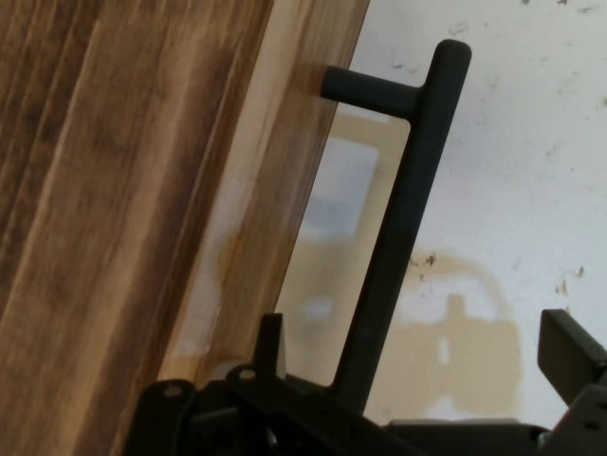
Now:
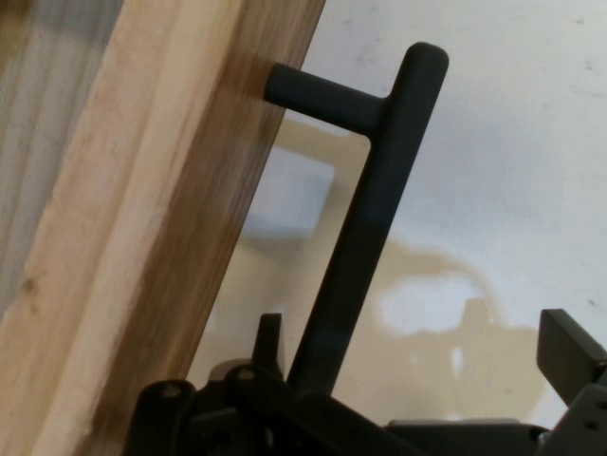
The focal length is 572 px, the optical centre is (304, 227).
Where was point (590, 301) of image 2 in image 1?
out of view
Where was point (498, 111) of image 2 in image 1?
out of view
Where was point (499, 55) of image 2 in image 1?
out of view
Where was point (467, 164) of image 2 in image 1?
out of view
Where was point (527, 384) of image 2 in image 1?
out of view
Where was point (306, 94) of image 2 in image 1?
moved
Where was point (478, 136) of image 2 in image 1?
out of view
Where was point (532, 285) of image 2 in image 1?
out of view
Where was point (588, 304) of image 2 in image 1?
out of view
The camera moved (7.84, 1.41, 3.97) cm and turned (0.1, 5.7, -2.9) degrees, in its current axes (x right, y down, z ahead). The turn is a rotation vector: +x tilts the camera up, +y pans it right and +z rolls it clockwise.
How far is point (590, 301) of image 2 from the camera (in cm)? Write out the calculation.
Same point in image 1: out of view, so can't triangulate
Estimated depth ≈ 24.8 cm
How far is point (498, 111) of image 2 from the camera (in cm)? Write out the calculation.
Same point in image 1: out of view, so can't triangulate
Estimated depth ≈ 25.8 cm
